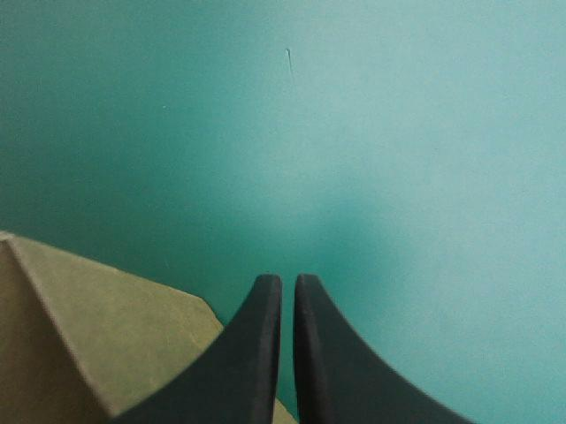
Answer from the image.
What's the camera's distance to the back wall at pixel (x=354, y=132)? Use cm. 27.5 cm
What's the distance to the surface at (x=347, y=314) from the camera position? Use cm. 27.2 cm
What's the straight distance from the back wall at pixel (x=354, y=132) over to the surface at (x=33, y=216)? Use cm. 22.5 cm
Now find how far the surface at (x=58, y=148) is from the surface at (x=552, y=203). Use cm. 31.6 cm
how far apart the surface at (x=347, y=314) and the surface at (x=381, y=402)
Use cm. 21.3 cm
